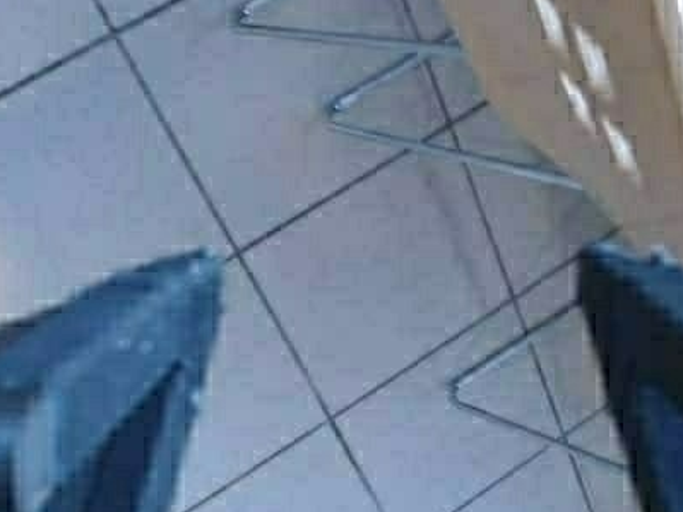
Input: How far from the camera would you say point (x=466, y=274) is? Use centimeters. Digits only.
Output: 139.7
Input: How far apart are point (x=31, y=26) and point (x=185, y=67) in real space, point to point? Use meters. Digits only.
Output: 0.151
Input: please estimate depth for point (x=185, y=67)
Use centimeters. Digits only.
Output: 111.6
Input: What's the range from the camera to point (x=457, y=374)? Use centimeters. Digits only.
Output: 147.3
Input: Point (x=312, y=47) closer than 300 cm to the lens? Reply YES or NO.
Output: YES.
